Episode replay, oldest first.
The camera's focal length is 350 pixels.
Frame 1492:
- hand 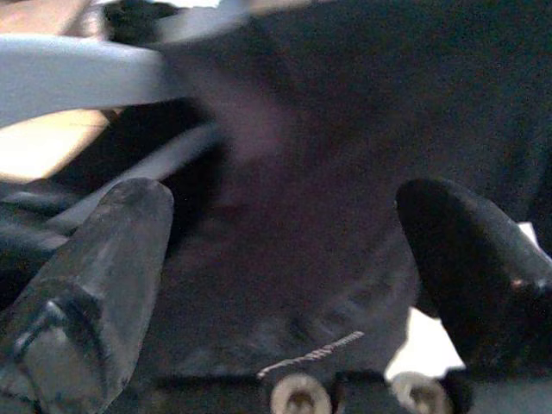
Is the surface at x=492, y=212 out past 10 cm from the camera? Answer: No
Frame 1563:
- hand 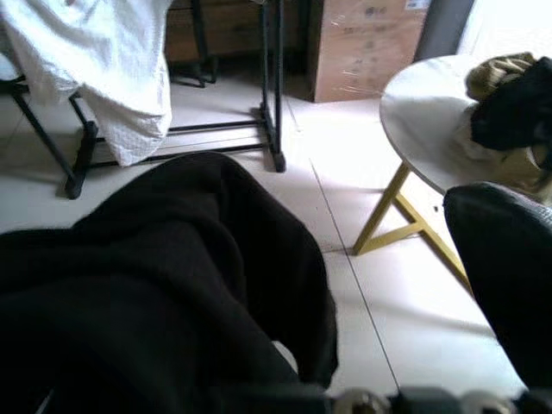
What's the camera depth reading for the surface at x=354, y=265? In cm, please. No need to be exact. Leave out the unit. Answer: 92
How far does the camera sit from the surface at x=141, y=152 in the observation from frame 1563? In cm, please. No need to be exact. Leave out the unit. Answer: 90
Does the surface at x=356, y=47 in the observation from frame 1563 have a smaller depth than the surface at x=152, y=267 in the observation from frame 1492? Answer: No
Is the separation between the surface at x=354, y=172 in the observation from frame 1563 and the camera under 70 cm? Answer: No
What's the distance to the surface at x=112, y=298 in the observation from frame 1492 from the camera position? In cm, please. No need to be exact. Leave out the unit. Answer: 6
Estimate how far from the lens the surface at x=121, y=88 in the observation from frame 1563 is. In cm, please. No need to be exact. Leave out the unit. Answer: 75
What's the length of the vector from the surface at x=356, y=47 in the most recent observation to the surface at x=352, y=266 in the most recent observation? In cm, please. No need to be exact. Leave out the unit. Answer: 76
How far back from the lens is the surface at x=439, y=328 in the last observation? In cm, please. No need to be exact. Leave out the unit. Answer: 82
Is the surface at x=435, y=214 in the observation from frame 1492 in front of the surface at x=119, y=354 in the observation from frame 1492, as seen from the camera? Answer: No
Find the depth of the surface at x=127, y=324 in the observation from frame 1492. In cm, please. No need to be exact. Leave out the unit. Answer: 6
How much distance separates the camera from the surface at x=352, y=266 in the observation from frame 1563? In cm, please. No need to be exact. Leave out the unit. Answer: 91
